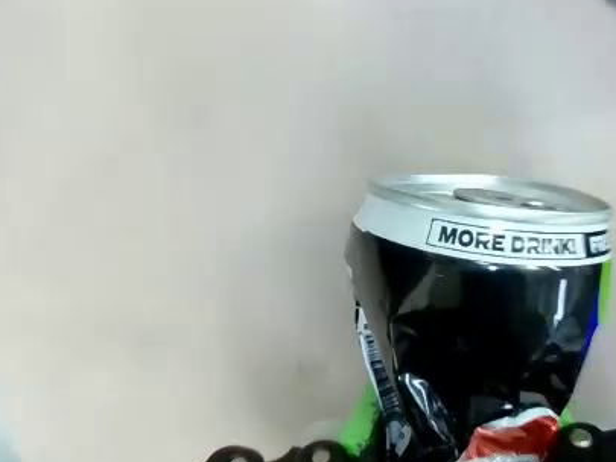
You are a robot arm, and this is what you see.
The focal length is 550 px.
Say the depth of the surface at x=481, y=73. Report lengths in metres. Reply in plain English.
In this image, the depth of the surface at x=481, y=73 is roughly 0.166 m.

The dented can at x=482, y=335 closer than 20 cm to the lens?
Yes.

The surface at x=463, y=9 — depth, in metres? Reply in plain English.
The distance between the lens and the surface at x=463, y=9 is 0.161 m.

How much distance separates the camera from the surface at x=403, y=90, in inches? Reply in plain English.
Looking through the camera, the surface at x=403, y=90 is about 6.8 in away.

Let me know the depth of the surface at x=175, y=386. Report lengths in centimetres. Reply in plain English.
The surface at x=175, y=386 sits 22.1 cm from the camera.

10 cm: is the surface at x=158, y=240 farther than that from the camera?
Yes.

